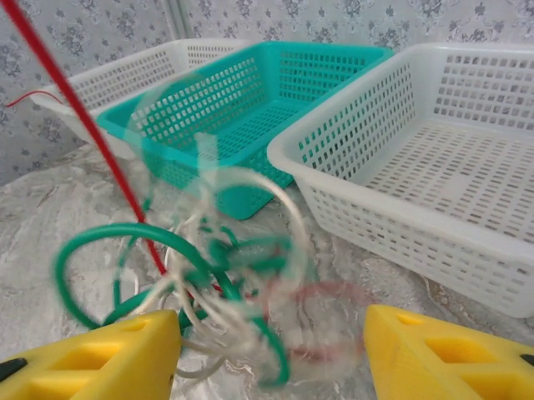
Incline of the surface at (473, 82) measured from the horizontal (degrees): 77
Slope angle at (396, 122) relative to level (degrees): 76
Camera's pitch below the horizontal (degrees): 39
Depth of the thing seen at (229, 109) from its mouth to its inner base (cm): 10.1
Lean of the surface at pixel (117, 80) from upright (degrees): 12
